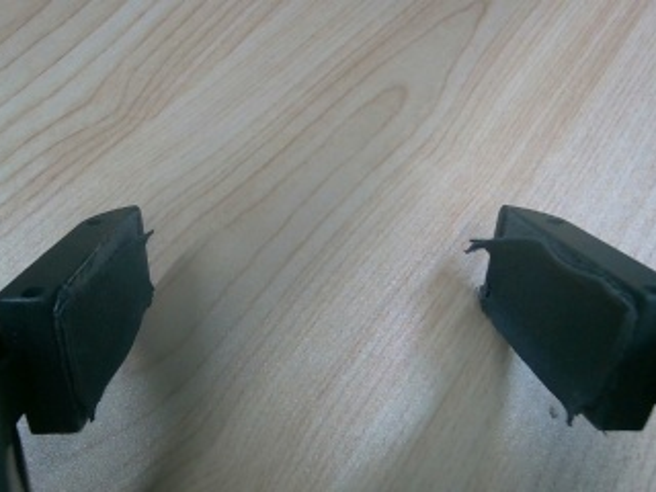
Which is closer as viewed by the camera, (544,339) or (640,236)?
(544,339)

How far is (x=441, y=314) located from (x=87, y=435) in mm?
83

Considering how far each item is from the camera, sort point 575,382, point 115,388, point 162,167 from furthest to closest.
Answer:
point 162,167 > point 115,388 > point 575,382

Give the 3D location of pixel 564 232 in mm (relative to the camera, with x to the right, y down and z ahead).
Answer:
(40, -2, 80)

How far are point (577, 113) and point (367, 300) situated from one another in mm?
84

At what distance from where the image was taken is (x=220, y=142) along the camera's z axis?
0.120m

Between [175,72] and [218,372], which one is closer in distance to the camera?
[218,372]

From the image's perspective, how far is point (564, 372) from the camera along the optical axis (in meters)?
0.076

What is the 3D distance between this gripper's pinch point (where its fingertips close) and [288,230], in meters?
0.007

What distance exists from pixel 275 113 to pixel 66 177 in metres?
0.059

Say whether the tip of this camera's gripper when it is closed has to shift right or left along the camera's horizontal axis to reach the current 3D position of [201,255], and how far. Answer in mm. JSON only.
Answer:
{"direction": "left", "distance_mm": 26}

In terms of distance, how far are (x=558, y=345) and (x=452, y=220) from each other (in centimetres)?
4.7

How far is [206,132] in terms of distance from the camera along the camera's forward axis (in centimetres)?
12.1

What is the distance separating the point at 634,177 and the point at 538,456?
0.257 feet

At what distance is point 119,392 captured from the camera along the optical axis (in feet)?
0.309

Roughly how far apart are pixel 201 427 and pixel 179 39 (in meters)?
0.112

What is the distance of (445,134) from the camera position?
0.127m

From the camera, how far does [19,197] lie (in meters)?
0.109

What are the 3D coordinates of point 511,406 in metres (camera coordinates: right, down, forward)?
(0.040, 0.035, 0.101)

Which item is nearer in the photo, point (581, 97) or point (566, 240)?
point (566, 240)

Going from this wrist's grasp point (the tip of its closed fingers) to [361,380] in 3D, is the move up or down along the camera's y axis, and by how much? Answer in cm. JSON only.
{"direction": "down", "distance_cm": 3.4}

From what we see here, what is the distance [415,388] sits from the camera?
100 mm

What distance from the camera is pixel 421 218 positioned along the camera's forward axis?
0.116 m

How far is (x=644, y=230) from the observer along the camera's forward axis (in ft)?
0.393

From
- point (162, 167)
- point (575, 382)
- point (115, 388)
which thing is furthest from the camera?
point (162, 167)

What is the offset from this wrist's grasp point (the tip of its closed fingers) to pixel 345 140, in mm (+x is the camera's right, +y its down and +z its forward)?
(10, -24, 16)

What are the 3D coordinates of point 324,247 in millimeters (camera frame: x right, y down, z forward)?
(-1, 0, 111)
